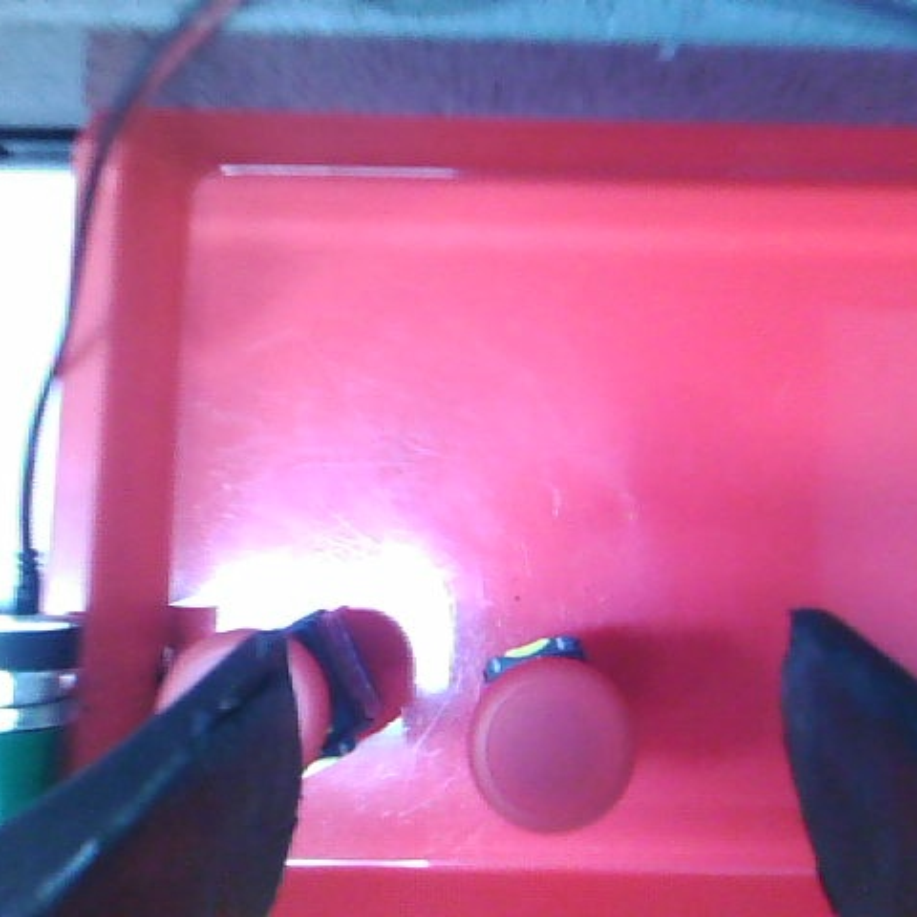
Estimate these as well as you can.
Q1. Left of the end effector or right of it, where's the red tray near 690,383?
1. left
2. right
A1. 2. right

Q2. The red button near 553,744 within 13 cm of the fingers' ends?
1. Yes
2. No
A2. 1. Yes

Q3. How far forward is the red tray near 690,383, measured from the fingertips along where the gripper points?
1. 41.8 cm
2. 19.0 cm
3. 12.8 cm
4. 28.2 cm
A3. 2. 19.0 cm

